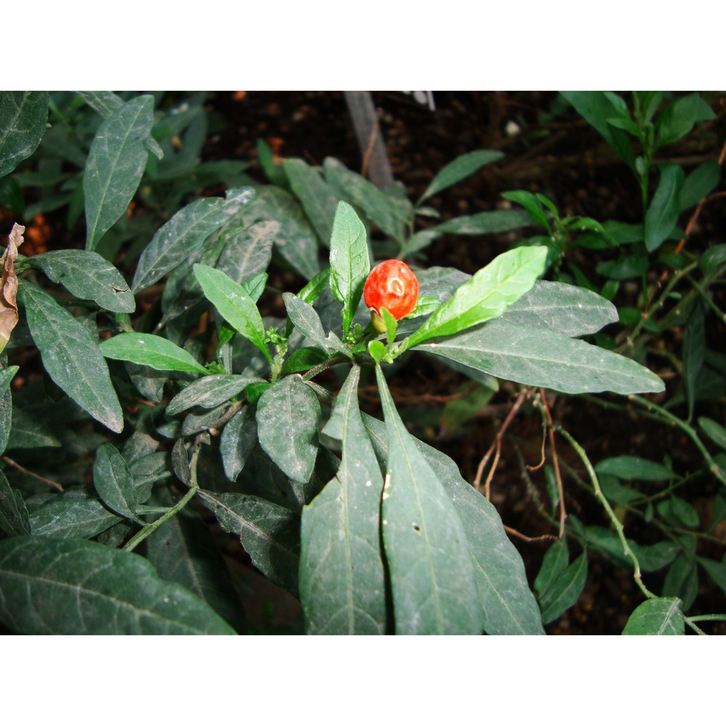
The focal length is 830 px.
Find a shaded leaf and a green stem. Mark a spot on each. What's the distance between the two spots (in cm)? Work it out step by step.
Shaded leaf: pixel (115, 165), depth ≈ 21.4 cm
Green stem: pixel (608, 510), depth ≈ 23.6 cm
Gap in the image plane ≈ 16.2 cm
Depth gap = 23.6 - 21.4 = 2.2 cm
Total distance = √(gap in the image plane² + depth gap²) = √(16.2² + 2.2²) = 16.3 cm
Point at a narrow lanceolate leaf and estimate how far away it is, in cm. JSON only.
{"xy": [345, 536], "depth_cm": 17.0}
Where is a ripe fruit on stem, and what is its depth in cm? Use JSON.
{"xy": [390, 291], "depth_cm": 17.5}
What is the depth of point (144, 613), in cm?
16.6
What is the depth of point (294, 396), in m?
0.186
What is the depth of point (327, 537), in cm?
16.9
